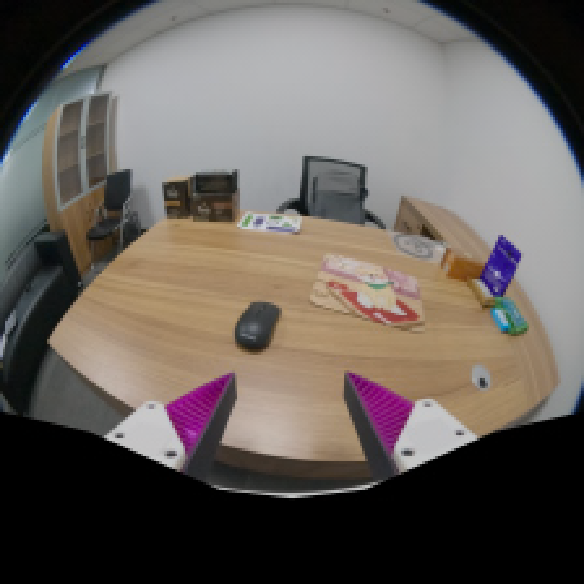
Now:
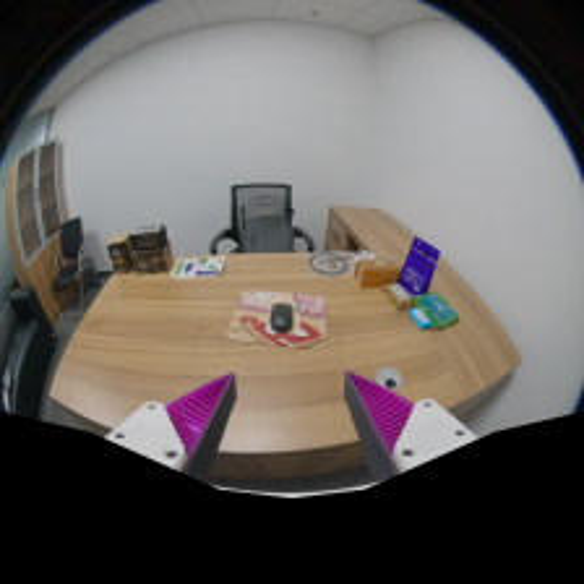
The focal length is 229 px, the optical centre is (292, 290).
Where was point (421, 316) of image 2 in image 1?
[502, 318]
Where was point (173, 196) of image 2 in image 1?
[236, 161]
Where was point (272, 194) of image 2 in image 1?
[347, 171]
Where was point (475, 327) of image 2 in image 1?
[536, 341]
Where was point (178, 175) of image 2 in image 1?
[244, 140]
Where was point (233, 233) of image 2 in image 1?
[300, 205]
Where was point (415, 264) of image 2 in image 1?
[498, 263]
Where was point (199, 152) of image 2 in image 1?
[270, 120]
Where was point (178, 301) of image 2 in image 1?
[246, 252]
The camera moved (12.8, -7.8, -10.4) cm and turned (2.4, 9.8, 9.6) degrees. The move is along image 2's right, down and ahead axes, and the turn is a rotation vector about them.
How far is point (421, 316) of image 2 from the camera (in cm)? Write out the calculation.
Same point in image 1: (502, 318)
Lens distortion: too large to triangulate
Estimated depth ≈ 63.4 cm
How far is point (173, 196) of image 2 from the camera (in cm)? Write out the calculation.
Same point in image 1: (236, 161)
Lens distortion: too large to triangulate
Estimated depth ≈ 166.1 cm
